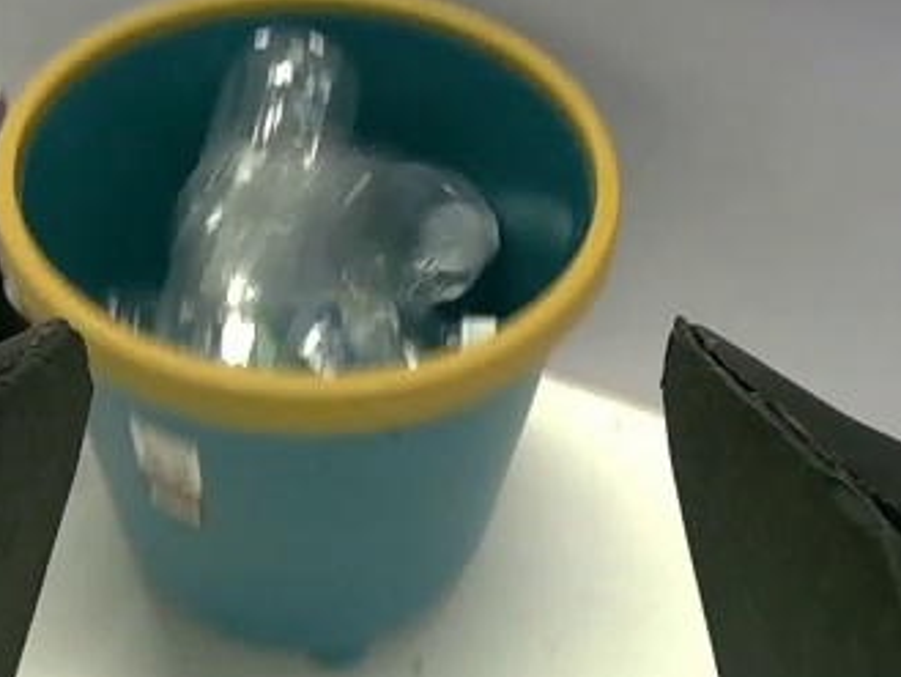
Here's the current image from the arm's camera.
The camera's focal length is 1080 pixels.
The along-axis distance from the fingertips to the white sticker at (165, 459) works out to 109 millimeters.
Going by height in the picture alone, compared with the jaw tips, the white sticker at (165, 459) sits lower.
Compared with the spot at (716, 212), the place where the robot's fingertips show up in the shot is lower.
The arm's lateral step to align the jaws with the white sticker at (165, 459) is 92 millimeters to the left.
